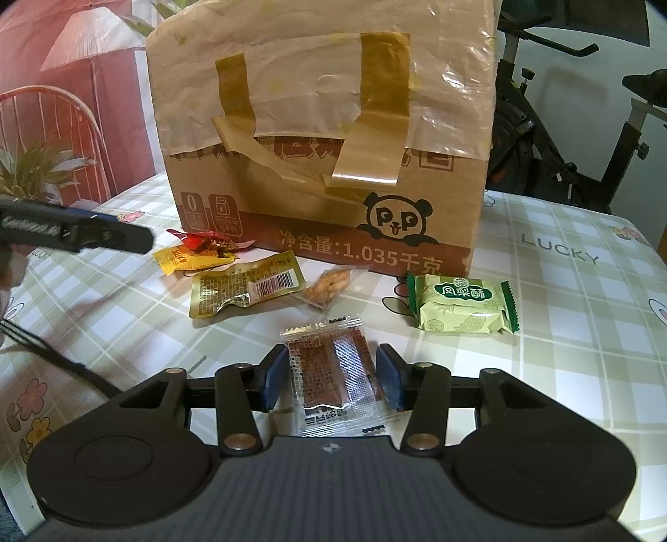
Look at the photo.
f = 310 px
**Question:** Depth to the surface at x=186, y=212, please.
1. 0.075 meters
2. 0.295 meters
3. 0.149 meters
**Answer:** 2. 0.295 meters

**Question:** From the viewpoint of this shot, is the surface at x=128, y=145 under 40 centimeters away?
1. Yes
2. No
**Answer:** 2. No

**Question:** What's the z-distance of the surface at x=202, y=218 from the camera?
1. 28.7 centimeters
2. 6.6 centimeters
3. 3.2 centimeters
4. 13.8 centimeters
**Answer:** 1. 28.7 centimeters

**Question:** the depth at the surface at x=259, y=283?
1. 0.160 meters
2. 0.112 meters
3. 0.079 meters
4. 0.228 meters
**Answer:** 4. 0.228 meters

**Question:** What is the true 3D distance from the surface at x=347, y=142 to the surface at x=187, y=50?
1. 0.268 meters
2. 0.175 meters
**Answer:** 2. 0.175 meters

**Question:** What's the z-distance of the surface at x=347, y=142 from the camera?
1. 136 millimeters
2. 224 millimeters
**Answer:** 1. 136 millimeters

